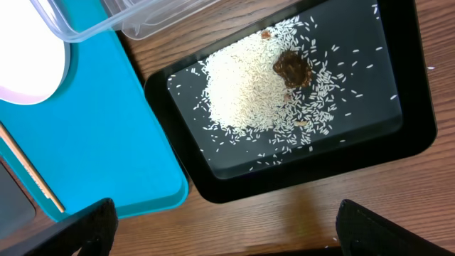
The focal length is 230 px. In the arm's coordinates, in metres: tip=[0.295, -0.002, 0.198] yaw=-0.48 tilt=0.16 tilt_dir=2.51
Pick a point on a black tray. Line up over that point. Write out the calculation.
Black tray: at (391, 132)
Going straight down, the gripper lands at: (253, 91)
Error right in the image ≈ 0.165 m
Error up in the image ≈ -0.042 m
Image right, in the arm's axes = (cos(yaw), sin(yaw)) = (cos(-0.48), sin(-0.48)) = (0.887, -0.462)
Image up, in the arm's axes = (-sin(yaw), cos(yaw)) = (0.462, 0.887)
Move = error right × image right + error up × image up = 0.165 × (0.887, -0.462) + (-0.042) × (0.462, 0.887) = (0.127, -0.113) m
Goal = tip + move = (0.295, -0.002) + (0.127, -0.113) = (0.422, -0.115) m
Distance to move = √(0.127² + (-0.113)²) = 0.170 m
Already lined up (within 0.02 m)? 0.170 ≥ 0.02, so no
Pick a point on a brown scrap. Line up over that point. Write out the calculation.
Brown scrap: at (291, 67)
Going straight down, the gripper lands at: (253, 91)
Error right in the image ≈ 0.039 m
Error up in the image ≈ 0.033 m
Image right, in the arm's axes = (cos(yaw), sin(yaw)) = (cos(-0.48), sin(-0.48)) = (0.887, -0.462)
Image up, in the arm's axes = (-sin(yaw), cos(yaw)) = (0.462, 0.887)
Move = error right × image right + error up × image up = 0.039 × (0.887, -0.462) + 0.033 × (0.462, 0.887) = (0.050, 0.011) m
Goal = tip + move = (0.295, -0.002) + (0.050, 0.011) = (0.345, 0.009) m
Distance to move = √(0.050² + 0.011²) = 0.051 m
Already lined up (within 0.02 m)? 0.051 ≥ 0.02, so no
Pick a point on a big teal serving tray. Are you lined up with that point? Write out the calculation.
Big teal serving tray: at (89, 136)
Going straight down, the gripper lands at: (253, 91)
Error right in the image ≈ -0.247 m
Error up in the image ≈ -0.084 m
Image right, in the arm's axes = (cos(yaw), sin(yaw)) = (cos(-0.48), sin(-0.48)) = (0.887, -0.462)
Image up, in the arm's axes = (-sin(yaw), cos(yaw)) = (0.462, 0.887)
Move = error right × image right + error up × image up = -0.247 × (0.887, -0.462) + (-0.084) × (0.462, 0.887) = (-0.258, 0.040) m
Goal = tip + move = (0.295, -0.002) + (-0.258, 0.040) = (0.037, 0.038) m
Distance to move = √((-0.258)² + 0.040²) = 0.261 m
Lined up (within 0.02 m)? 0.261 ≥ 0.02, so no
